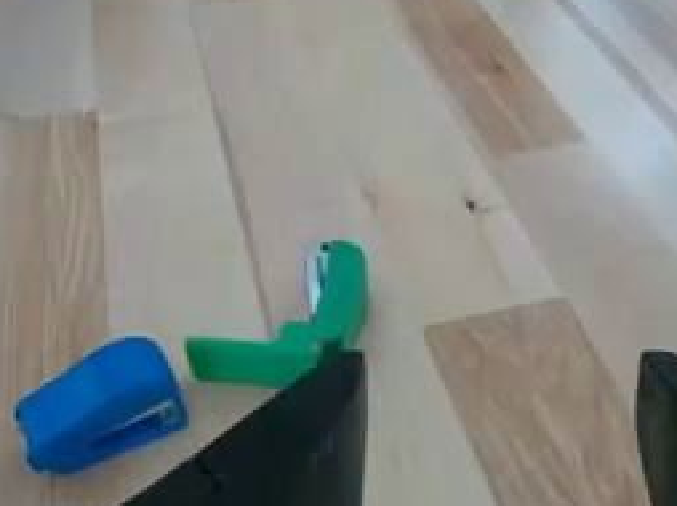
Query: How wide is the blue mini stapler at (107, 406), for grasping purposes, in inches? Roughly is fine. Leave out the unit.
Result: 1
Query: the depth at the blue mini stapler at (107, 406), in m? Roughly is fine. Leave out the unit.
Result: 0.21
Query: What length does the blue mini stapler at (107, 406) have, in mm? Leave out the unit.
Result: 37
